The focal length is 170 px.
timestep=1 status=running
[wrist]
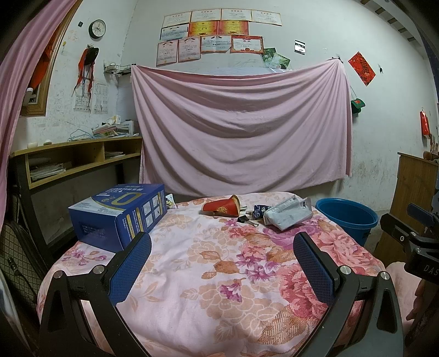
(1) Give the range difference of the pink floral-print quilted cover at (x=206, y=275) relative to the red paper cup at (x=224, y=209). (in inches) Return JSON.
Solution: {"value_in": -6.8}
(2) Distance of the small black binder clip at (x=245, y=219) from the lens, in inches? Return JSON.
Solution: {"value_in": 14.2}
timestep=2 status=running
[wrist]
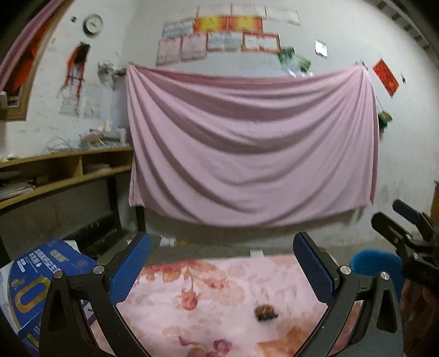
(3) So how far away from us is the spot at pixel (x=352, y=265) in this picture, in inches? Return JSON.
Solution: {"value_in": 11.7}
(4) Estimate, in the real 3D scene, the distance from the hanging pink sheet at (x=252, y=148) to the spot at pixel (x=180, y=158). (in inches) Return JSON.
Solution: {"value_in": 17.4}
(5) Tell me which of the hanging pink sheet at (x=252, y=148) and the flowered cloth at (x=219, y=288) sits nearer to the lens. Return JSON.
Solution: {"value": "flowered cloth"}
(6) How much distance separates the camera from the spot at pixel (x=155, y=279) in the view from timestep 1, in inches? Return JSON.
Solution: {"value_in": 7.2}
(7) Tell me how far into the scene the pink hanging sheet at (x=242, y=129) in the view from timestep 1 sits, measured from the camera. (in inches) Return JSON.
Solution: {"value_in": 47.8}
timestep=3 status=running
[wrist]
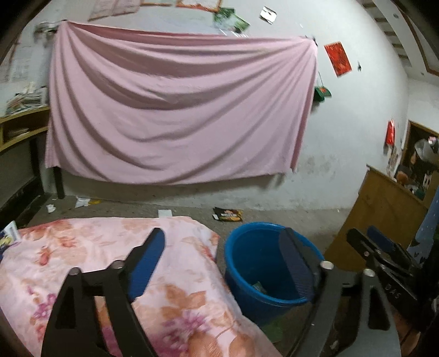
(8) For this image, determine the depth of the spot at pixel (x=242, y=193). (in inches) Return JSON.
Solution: {"value_in": 52.1}
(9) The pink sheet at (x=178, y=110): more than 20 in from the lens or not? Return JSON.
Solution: {"value": true}
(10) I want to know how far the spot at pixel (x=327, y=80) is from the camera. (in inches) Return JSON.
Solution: {"value_in": 40.5}
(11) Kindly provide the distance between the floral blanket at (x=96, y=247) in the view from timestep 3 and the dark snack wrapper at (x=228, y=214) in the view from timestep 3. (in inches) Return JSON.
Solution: {"value_in": 43.4}
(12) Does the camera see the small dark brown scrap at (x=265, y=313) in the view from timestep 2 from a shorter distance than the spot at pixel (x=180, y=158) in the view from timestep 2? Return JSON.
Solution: {"value": true}
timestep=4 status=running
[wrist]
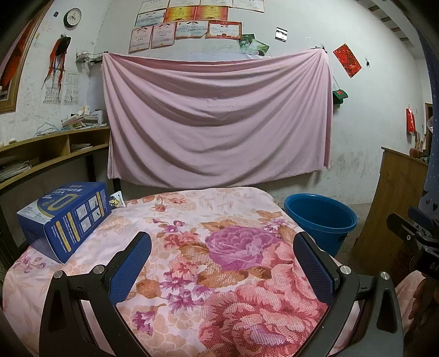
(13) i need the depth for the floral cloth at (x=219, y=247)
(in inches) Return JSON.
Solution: {"value_in": 9.6}
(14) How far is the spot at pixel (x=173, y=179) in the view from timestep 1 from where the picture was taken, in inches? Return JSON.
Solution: {"value_in": 49.9}
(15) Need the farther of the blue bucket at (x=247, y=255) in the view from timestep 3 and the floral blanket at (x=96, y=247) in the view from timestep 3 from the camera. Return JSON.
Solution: {"value": "blue bucket"}
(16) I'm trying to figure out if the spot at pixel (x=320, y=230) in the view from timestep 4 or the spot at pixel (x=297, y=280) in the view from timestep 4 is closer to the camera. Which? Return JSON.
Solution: {"value": "spot at pixel (x=297, y=280) in the view from timestep 4"}
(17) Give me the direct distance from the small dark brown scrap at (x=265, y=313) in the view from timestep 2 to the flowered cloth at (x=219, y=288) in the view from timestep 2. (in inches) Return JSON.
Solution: {"value_in": 3.5}
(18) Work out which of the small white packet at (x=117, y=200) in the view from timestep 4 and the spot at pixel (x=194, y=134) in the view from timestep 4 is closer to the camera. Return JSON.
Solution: {"value": "small white packet at (x=117, y=200) in the view from timestep 4"}
